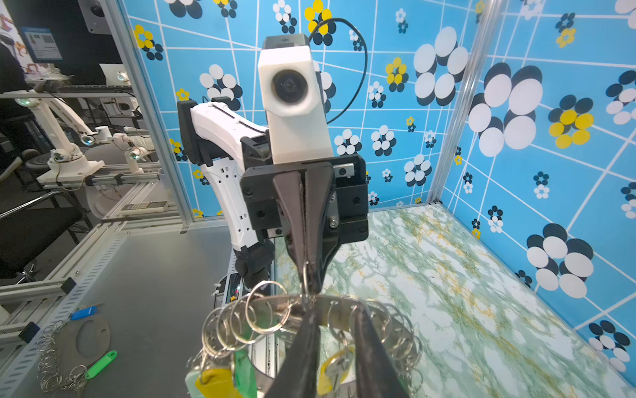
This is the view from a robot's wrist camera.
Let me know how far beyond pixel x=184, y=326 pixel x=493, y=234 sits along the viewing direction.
27 cm.
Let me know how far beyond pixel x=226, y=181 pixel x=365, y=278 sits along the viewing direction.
18 cm.
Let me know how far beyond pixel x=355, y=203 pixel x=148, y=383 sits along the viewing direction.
23 cm.
